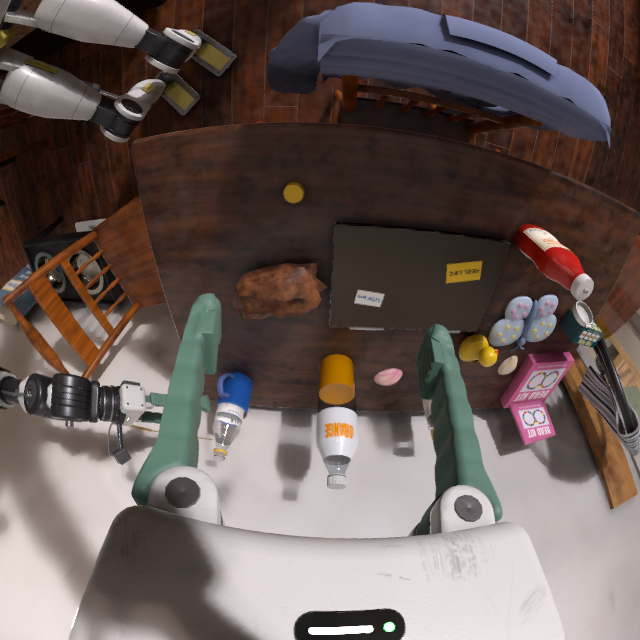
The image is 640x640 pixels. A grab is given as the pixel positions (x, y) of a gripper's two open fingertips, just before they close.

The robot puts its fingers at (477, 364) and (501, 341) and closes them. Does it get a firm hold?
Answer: Yes

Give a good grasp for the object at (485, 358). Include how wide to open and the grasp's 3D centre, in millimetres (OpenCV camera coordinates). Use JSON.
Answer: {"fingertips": [[476, 363], [499, 340]], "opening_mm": 79, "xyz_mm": [370, 72, 582]}

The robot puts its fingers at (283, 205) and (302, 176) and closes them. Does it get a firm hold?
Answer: Yes

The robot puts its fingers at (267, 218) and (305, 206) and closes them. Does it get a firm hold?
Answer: No

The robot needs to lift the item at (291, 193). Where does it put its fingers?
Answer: [[278, 185], [309, 197]]

